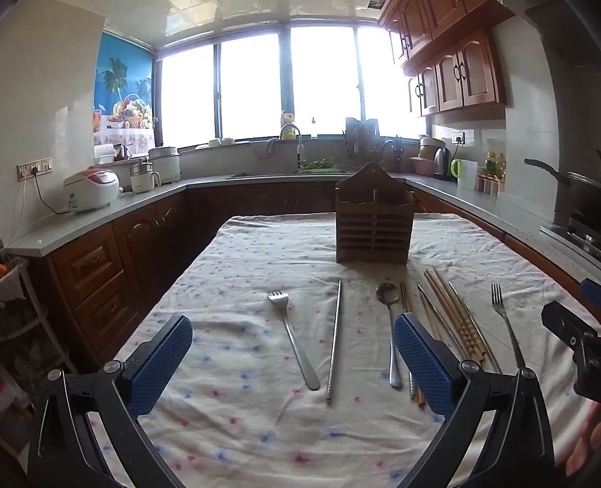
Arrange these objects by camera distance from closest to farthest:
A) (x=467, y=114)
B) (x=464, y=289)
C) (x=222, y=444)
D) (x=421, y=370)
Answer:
(x=421, y=370) < (x=222, y=444) < (x=464, y=289) < (x=467, y=114)

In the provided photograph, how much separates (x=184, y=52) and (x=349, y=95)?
5.630 ft

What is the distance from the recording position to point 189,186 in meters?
1.463

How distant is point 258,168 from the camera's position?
1.929 m

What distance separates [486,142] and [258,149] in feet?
5.631

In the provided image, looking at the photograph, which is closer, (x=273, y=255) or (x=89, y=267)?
(x=273, y=255)

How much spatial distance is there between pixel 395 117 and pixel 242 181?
1.512 m

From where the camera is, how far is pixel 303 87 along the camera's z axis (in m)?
1.861

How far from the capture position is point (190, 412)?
0.547 ft

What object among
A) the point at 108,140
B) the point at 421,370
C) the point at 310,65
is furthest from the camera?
the point at 310,65

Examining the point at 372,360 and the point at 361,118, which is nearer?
the point at 372,360

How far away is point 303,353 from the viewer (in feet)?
0.814

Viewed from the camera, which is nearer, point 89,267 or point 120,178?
point 89,267

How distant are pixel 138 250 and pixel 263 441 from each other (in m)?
1.164

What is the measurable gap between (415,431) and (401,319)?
0.140 metres

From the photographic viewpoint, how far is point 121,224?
0.887m

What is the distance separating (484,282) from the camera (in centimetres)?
35.0

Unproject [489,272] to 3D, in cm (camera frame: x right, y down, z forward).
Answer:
(38.1, 5.6, 38.0)

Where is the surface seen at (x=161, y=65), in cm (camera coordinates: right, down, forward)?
(-141.9, -186.7, 170.7)

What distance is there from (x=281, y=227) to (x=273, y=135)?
1.662 meters

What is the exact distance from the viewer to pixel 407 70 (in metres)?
1.477

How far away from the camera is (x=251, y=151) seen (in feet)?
6.205

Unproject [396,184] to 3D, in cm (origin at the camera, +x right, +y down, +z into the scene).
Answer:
(19.1, -11.9, 45.0)
